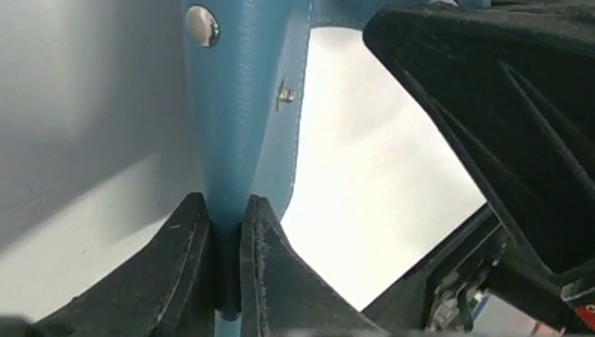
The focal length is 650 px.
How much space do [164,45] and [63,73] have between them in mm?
27

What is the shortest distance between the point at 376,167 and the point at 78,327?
0.212 meters

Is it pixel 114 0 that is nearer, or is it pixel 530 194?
pixel 114 0

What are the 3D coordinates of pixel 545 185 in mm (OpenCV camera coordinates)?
(59, 4, 160)

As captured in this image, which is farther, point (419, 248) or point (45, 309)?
point (419, 248)

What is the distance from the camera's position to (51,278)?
0.515 ft

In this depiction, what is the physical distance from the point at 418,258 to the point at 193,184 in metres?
0.219

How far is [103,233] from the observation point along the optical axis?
0.539 ft

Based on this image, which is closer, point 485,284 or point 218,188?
point 218,188

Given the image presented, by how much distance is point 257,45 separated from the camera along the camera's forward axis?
10.4cm

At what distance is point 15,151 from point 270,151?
5.4 cm

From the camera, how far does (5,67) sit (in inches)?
4.78

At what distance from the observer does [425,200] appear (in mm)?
340

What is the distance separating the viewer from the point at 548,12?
0.154m

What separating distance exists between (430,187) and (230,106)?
24.0cm

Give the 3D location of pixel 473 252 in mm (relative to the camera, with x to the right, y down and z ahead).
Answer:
(114, 54, 434)

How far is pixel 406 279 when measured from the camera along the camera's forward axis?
374mm

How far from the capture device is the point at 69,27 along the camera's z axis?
12.8 centimetres

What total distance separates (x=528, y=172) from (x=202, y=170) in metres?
0.085

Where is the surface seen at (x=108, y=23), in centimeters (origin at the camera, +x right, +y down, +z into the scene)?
(-4.1, -3.1, 13.6)

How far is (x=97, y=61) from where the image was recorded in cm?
13.8

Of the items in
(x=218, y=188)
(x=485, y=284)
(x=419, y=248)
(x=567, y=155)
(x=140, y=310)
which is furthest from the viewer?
(x=485, y=284)

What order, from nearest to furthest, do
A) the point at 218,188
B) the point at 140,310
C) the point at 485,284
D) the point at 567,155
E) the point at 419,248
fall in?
the point at 140,310 < the point at 218,188 < the point at 567,155 < the point at 419,248 < the point at 485,284
